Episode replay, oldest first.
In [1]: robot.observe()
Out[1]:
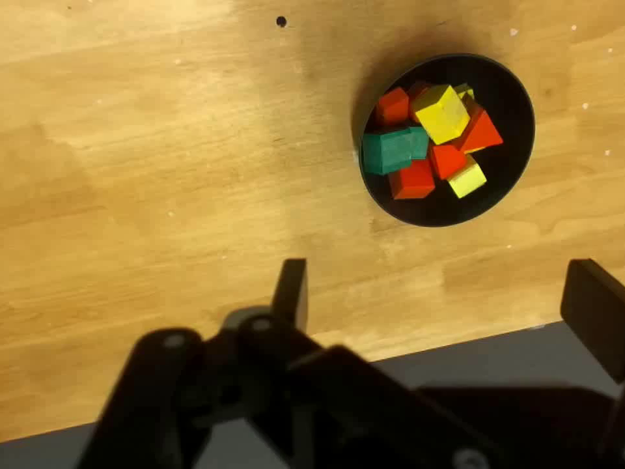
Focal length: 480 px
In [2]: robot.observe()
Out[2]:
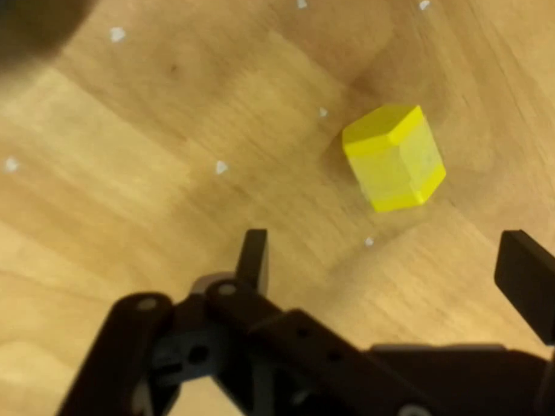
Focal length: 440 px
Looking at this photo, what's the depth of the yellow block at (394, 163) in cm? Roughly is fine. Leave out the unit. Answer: 19
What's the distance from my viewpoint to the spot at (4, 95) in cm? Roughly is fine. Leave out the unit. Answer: 20
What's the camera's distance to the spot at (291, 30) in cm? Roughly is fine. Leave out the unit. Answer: 20
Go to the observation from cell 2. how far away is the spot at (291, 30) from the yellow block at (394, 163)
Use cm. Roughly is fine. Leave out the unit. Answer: 8
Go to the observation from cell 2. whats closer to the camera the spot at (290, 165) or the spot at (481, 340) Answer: spot at (290, 165)
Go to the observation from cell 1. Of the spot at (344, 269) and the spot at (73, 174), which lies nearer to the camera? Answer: spot at (73, 174)
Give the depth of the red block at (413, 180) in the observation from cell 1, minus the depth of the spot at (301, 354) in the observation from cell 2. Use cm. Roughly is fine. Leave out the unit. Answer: 40
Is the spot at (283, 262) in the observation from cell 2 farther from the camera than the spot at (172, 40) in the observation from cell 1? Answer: Nope.
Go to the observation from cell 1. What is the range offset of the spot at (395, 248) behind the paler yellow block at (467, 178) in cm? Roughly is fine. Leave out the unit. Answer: 10
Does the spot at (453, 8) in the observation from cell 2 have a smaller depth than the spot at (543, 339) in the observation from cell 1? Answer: Yep.
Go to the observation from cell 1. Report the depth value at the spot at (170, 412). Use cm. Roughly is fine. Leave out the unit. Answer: 9
